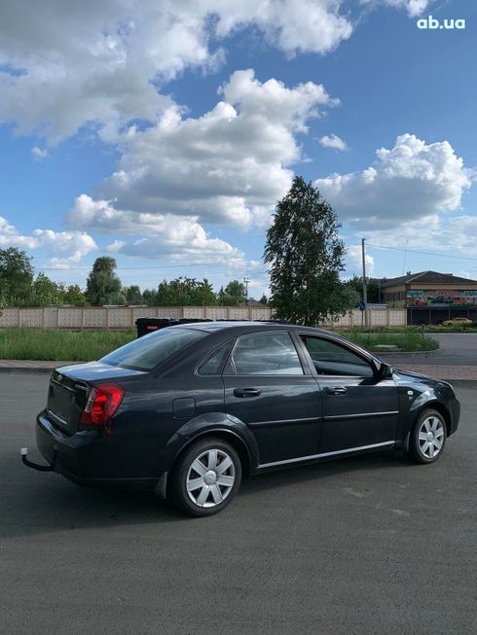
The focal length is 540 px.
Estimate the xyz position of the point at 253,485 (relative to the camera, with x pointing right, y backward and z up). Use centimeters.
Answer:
(14, -498, -156)

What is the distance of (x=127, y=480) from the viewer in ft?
13.0

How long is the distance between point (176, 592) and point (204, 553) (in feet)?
1.70

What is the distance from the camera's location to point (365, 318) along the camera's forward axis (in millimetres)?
49156

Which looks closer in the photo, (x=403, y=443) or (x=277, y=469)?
(x=277, y=469)

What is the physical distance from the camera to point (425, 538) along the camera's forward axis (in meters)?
3.88

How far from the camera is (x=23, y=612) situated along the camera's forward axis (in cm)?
289

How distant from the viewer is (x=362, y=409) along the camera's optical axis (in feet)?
16.4

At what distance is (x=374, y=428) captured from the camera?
512 cm

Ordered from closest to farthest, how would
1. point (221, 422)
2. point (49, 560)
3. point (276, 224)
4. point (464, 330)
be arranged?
point (49, 560)
point (221, 422)
point (276, 224)
point (464, 330)

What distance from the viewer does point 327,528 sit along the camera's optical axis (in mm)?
4035

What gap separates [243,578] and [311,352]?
223cm

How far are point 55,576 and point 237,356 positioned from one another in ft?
6.90

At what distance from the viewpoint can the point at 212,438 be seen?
166 inches

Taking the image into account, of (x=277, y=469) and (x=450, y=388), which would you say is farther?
(x=450, y=388)

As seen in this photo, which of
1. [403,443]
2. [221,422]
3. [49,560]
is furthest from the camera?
[403,443]

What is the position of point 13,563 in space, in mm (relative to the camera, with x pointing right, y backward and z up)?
(-1438, -3432, -1572)

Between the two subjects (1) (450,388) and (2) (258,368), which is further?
(1) (450,388)

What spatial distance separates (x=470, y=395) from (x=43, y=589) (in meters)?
9.51

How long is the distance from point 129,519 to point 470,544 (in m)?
2.50

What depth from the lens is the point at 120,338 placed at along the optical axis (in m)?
20.4

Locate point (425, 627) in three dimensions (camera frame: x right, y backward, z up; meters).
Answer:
(0.97, -2.79, -1.61)

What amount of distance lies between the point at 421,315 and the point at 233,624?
8066cm
